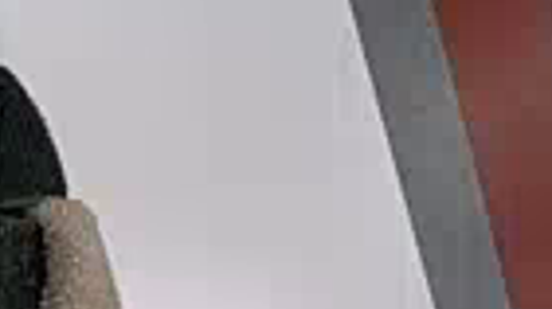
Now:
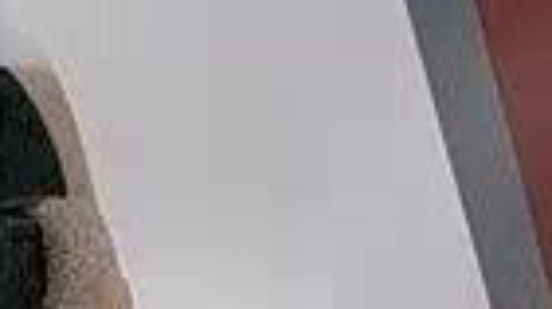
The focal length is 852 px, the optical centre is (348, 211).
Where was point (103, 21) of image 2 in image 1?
[65, 55]
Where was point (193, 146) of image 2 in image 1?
[151, 174]
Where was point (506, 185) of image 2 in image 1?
[468, 204]
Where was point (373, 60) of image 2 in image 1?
[327, 90]
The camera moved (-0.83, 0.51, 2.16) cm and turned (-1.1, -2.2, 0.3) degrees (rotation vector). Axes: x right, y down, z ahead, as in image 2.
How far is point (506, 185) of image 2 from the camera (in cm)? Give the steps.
Same point in image 1: (468, 204)
Lens distortion: small
Without the rotation = (468, 204) rotated by (1.1, 2.2, -0.3) degrees = (502, 187)
Parallax in x = 502 - 506 = -4 px, too small to triangulate
Depth ≈ 227.2 cm
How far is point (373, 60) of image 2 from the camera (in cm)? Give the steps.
Same point in image 1: (327, 90)
Lens distortion: small
Without the rotation = (327, 90) rotated by (1.1, 2.2, -0.3) degrees = (359, 73)
Parallax in x = 359 - 373 = -14 px
Pixels from centre = 359 - 348 = 11 px
Depth = (focal length × move right - pixels from centre × move ahead) / parallax = (852 × (-0.83) - 11 × 2.16) / (-14) = (-707.16 - 23.76) / (-14) = -730.92 / (-14) = 52.2 cm
